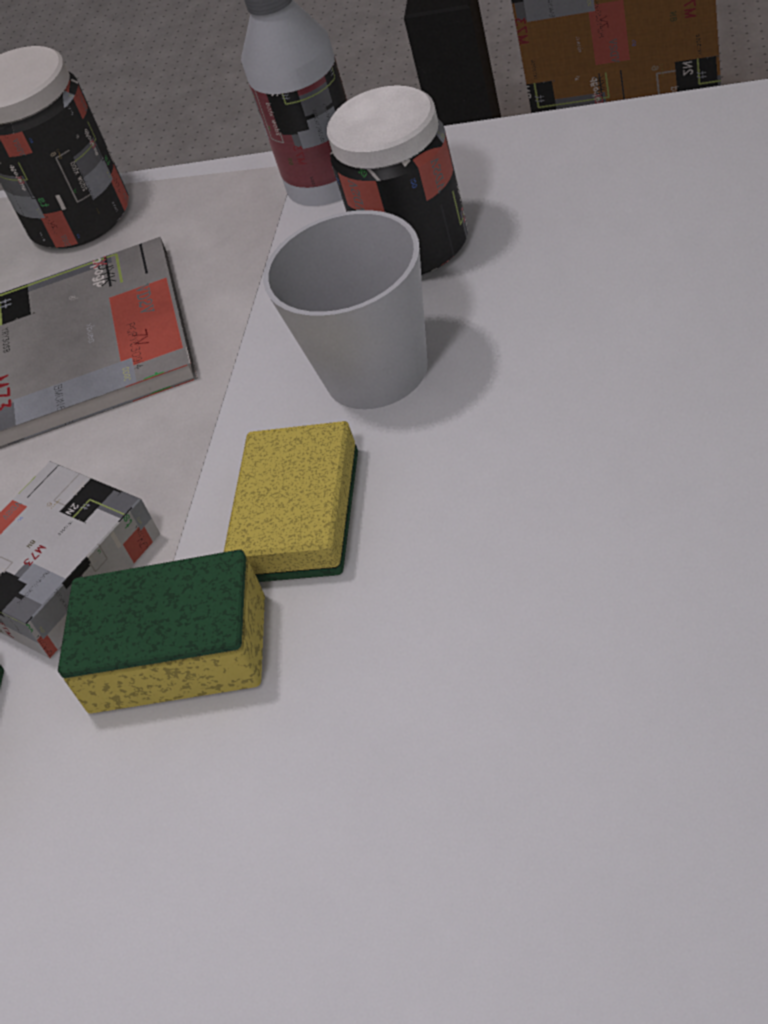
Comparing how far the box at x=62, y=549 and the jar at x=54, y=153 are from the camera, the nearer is the box.
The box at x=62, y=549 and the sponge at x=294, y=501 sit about 125 mm from each other.
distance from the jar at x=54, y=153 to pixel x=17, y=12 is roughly 2765 mm
